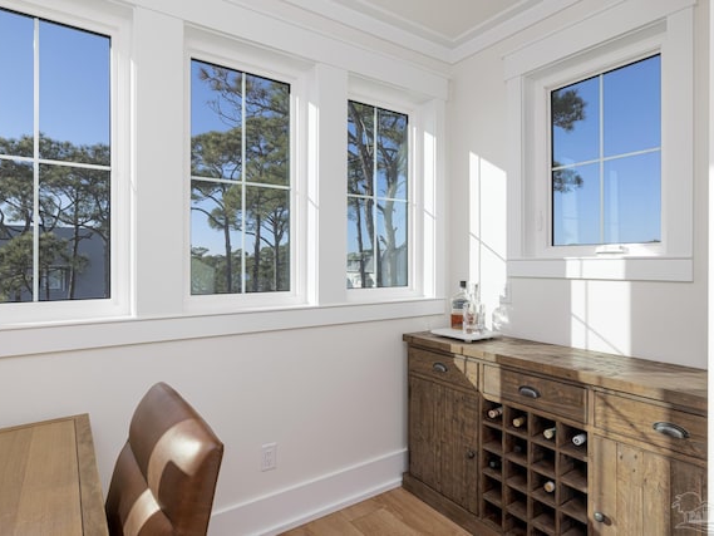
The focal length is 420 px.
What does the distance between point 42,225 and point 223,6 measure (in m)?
1.19

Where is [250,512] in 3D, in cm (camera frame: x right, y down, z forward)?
(-49, 113, 193)

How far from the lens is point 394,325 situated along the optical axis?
2.45 metres

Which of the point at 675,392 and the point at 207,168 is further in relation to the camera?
the point at 207,168

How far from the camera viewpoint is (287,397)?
6.73ft

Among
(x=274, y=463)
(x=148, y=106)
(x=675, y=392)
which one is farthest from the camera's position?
(x=274, y=463)

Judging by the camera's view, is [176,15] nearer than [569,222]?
Yes

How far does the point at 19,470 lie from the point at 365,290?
1.73m

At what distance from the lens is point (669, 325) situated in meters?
1.77

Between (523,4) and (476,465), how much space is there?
2328 millimetres

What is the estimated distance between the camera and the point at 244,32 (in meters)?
1.88

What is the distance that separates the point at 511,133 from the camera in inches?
91.5

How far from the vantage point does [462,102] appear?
8.64 ft

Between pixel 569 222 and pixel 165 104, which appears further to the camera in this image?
pixel 569 222

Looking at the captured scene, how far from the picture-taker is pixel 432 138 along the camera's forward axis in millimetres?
2651

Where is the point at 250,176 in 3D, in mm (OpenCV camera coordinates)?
(-531, -454, 2070)

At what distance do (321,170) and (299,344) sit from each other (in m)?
0.89

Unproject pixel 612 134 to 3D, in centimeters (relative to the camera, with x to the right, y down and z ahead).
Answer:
(122, -64, 206)

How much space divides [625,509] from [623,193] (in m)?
1.33

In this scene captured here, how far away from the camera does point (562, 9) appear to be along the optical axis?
2123 millimetres

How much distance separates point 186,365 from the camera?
5.80 ft

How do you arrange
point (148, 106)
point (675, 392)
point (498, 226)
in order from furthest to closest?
point (498, 226), point (148, 106), point (675, 392)

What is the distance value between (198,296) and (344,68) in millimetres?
1387
